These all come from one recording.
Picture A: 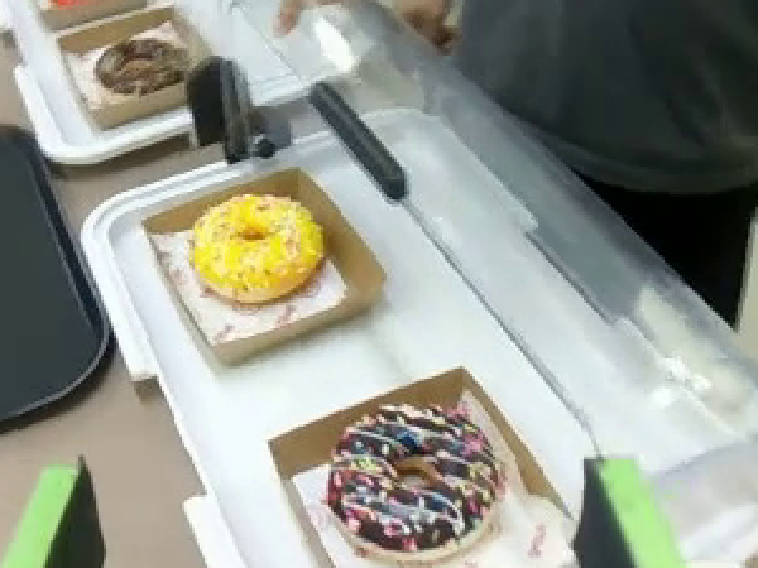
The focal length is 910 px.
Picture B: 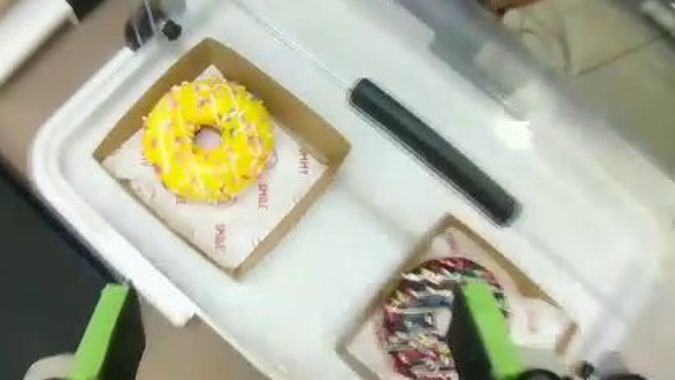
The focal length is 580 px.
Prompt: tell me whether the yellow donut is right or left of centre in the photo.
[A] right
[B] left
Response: B

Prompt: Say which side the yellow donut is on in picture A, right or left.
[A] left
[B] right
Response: A

